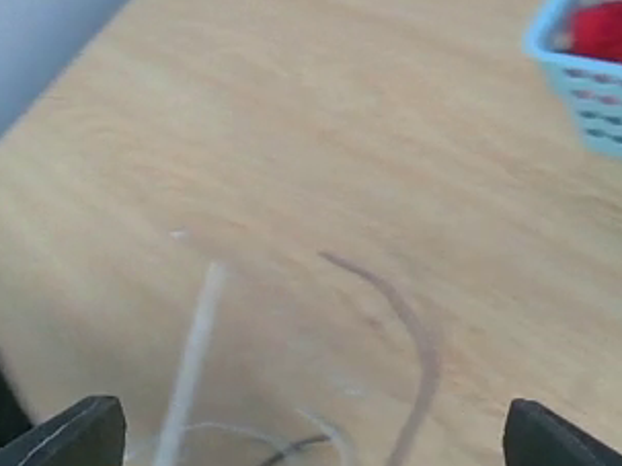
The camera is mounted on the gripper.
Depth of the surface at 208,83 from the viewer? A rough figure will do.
664 millimetres.
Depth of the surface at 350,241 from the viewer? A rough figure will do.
494 millimetres.
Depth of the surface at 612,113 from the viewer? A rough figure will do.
397 millimetres.
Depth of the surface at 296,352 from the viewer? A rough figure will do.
465 millimetres.
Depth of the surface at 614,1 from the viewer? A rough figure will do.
417 millimetres.
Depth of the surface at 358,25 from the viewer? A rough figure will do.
609 millimetres.
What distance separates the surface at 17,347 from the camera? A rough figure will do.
595 millimetres.
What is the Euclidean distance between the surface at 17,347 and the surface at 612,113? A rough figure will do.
439 millimetres.
